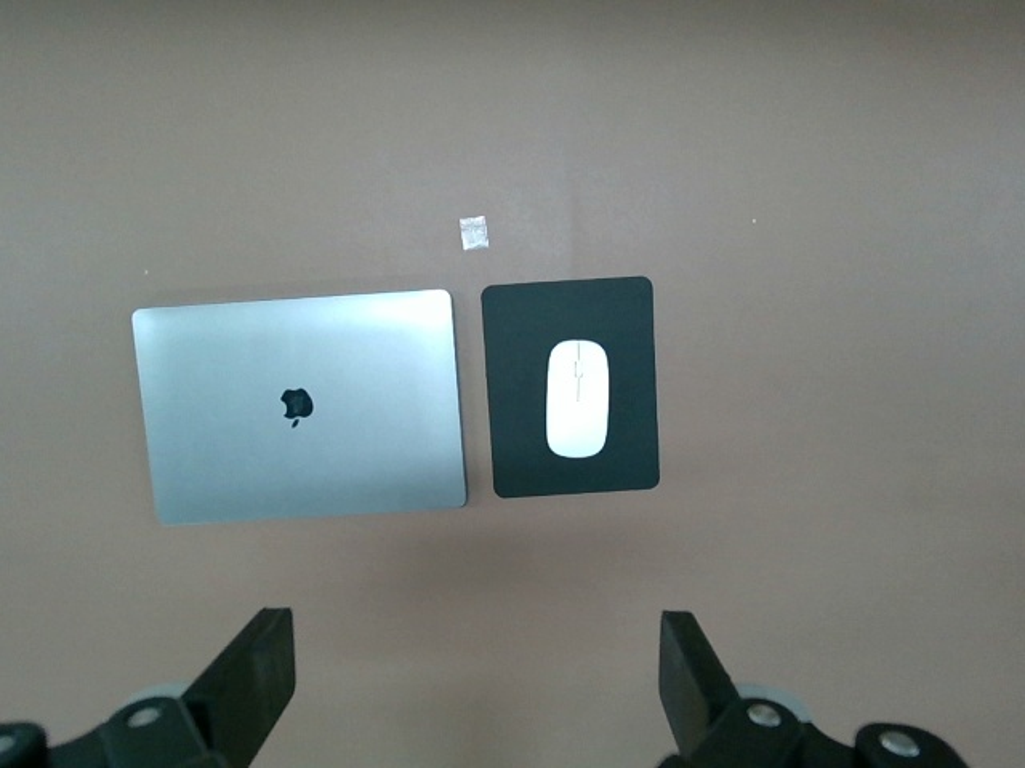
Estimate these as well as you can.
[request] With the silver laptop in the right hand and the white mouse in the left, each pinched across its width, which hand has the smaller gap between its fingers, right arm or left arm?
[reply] left arm
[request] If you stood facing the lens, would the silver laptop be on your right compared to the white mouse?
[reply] yes
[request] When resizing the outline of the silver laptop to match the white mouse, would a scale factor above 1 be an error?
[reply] yes
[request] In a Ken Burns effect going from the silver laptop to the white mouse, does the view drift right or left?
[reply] right
